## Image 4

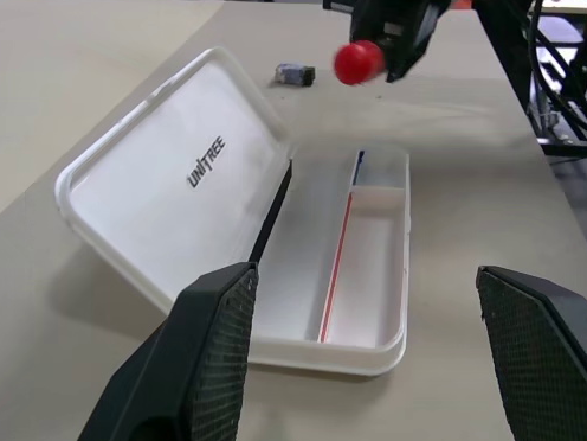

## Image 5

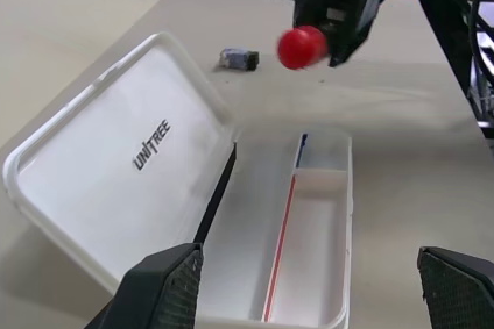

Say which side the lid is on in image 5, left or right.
Left.

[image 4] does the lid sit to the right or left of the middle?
Left.

